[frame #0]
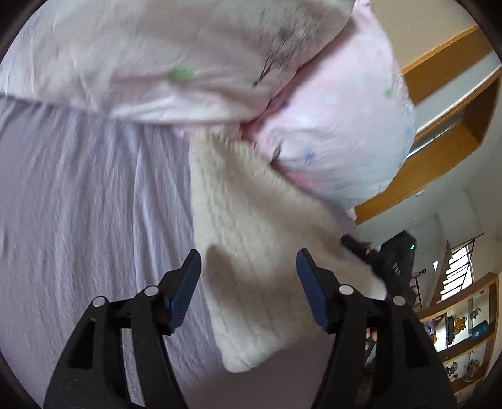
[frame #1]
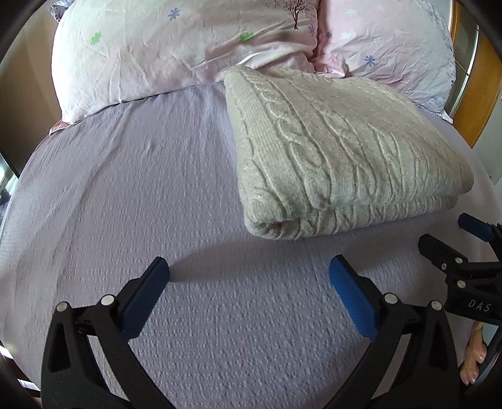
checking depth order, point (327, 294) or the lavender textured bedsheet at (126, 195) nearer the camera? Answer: point (327, 294)
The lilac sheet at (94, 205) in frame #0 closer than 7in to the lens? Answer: yes
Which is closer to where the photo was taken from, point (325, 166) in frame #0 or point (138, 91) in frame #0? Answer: point (138, 91) in frame #0
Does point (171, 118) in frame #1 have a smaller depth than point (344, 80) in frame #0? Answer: yes
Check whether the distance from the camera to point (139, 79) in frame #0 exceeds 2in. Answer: yes
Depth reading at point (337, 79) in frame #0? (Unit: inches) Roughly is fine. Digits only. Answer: 10
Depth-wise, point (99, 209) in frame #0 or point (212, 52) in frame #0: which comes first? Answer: point (99, 209) in frame #0
